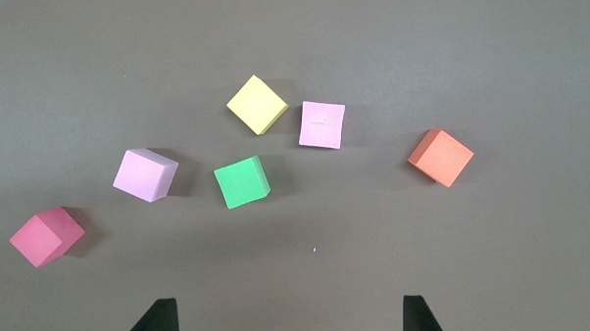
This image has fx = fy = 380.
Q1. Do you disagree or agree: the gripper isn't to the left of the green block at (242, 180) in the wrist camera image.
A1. Agree.

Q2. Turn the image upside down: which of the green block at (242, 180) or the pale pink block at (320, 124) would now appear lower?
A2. The pale pink block.

